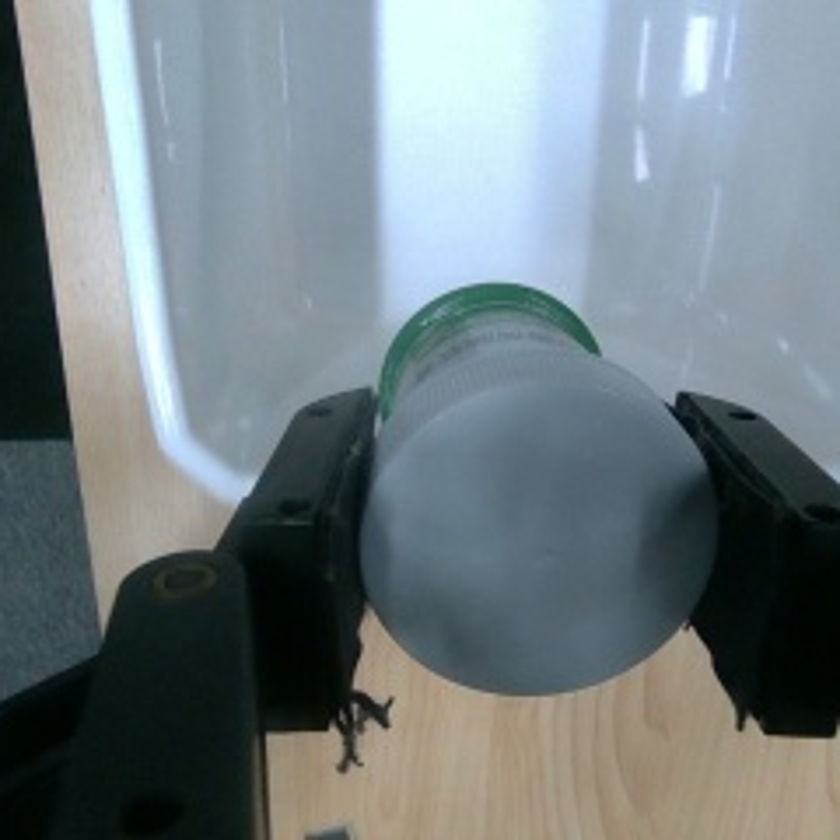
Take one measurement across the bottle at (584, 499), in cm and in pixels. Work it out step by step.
Actual size: about 3.8 cm
Edge pixels: (372, 471), (716, 517)
Apparent size = sqrt((716 - 372)^2 + (517 - 471)^2) = 347 px
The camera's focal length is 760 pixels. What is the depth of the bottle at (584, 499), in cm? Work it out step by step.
Distance from the camera = focal length * actual size / apparent size = 760 * 3.8 / 347 = 8.3 cm
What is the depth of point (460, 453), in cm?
8.1
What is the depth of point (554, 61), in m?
0.254
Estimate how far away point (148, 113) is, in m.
0.247
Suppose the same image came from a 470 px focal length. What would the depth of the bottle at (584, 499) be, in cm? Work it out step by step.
Distance from the camera = focal length * actual size / apparent size = 470 * 3.8 / 347 = 5.1 cm
